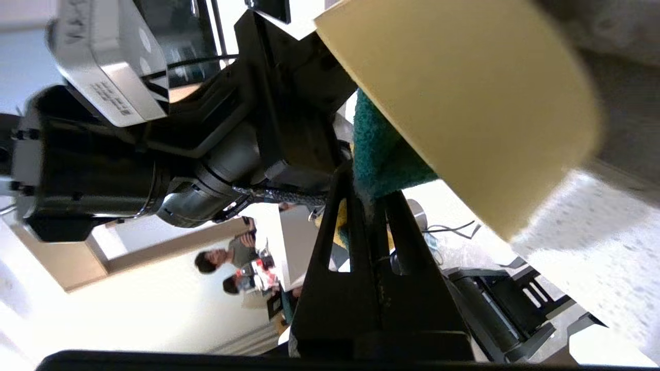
Q: depth of the point at (79, 258)
I need it in m.
A: 3.08 m
Q: What depth would a depth sensor at the camera report for the point at (55, 320) in m?
A: 3.05 m
Q: Judging from the image, how far is the point at (89, 312) from the point at (100, 315) in m?
A: 0.11 m
Q: Distance of the point at (100, 315) from the lens in m?
A: 3.40 m
